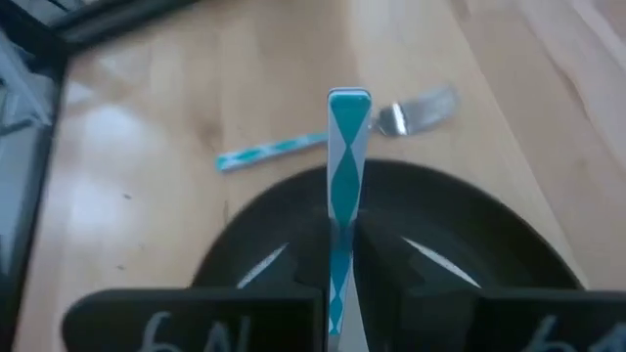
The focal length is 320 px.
1. How much distance separates the camera from the spoon at column 347, row 166 (millimetres)? A rough figure will do.
88
2. Which would the camera see as farther away: the point at column 44, row 155 or the point at column 424, row 278?
point at column 44, row 155
3. Find the depth of the point at column 29, row 288. Report lengths in millimetres. A rough figure will do.
319
4. what is distance of the point at column 234, row 84 to the camera
Report lengths in millimetres. A rough figure will do.
336
5. So how far away from us is the point at column 440, row 182 in this picture (millimetres)? A rough figure will do.
206
